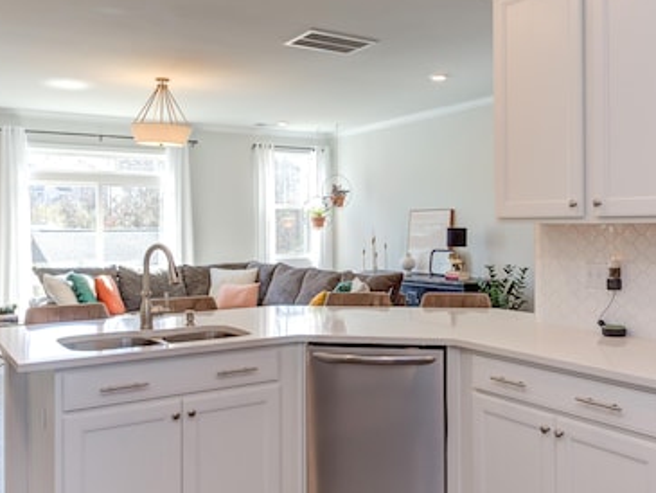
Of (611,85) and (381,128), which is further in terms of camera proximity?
(381,128)

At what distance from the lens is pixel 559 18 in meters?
2.54

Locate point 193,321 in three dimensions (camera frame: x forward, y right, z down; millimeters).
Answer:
(3187, -621, 345)

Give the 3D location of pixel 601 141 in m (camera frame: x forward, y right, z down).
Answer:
(2.41, 1.01, -0.39)

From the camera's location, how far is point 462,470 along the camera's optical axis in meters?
2.68

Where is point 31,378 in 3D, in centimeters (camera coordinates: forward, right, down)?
(269, -114, 51)

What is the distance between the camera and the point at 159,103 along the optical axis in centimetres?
687

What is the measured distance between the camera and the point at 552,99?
258 cm

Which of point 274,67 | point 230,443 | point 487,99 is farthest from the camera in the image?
point 487,99

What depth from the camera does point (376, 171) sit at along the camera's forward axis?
8.31 meters

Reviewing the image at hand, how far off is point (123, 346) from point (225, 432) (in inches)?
24.4

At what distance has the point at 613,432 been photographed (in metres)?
2.04

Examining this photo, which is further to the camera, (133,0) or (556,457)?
(133,0)

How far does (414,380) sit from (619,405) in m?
0.88

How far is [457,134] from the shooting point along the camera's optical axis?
276 inches

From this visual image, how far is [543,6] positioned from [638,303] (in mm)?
1256

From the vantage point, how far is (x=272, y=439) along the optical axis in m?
2.81

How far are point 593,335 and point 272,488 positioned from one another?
1467mm

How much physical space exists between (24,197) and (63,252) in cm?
74

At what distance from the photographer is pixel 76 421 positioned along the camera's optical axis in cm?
241

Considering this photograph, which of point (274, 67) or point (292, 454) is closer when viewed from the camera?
point (292, 454)

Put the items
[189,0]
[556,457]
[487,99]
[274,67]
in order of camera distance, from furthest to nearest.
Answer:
[487,99] > [274,67] > [189,0] > [556,457]

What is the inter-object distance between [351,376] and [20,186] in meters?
5.63
